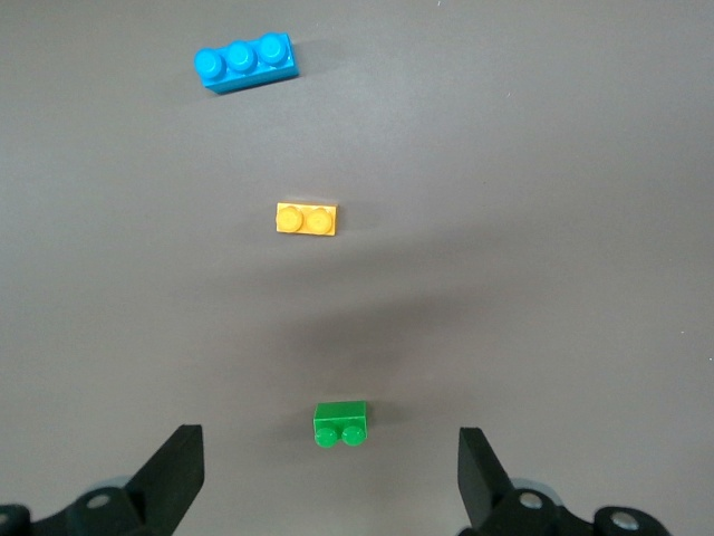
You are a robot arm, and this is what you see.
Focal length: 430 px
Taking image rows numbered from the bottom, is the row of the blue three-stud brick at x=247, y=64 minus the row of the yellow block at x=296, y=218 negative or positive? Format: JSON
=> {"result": "positive"}
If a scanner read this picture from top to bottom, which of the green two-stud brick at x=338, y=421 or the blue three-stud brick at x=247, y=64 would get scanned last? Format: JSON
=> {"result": "the green two-stud brick"}
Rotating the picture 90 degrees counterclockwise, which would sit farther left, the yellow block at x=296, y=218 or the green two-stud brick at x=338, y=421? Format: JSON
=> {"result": "the yellow block"}
